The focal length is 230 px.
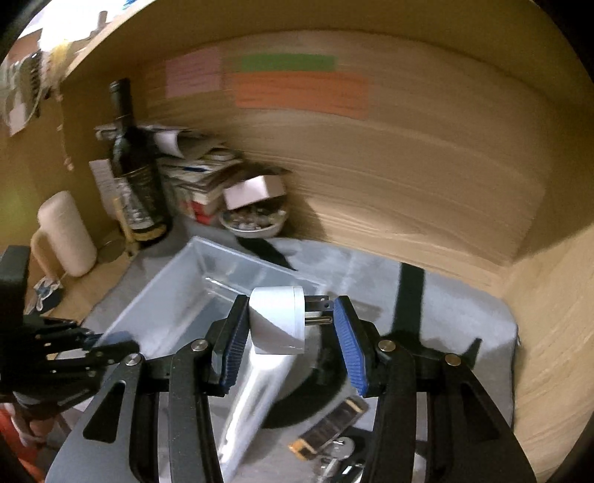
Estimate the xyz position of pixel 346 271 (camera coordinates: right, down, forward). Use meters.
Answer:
(0.077, 0.035, 0.318)

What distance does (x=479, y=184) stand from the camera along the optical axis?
237mm

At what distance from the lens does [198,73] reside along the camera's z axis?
0.975 feet

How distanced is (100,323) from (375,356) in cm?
34.0

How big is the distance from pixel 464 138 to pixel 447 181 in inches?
2.78

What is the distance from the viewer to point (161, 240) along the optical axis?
1.024ft

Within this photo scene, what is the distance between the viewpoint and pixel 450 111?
204mm

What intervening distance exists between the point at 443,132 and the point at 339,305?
277 millimetres

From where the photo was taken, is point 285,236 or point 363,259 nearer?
point 363,259

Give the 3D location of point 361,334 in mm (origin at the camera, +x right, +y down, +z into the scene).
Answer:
(28, 35, 84)

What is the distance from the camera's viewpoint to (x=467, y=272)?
0.318 m

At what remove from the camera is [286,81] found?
26.9 centimetres

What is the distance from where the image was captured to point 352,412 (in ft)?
0.559

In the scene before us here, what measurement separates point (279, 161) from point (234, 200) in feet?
0.322

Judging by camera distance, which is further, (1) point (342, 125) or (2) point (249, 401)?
(1) point (342, 125)

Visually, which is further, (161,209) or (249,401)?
(161,209)

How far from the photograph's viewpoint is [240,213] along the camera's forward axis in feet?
1.120

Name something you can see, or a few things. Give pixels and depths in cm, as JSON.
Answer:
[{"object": "white plug adapter", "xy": [276, 319], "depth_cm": 11.0}, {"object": "flat metal case", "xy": [334, 424], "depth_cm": 16.2}]
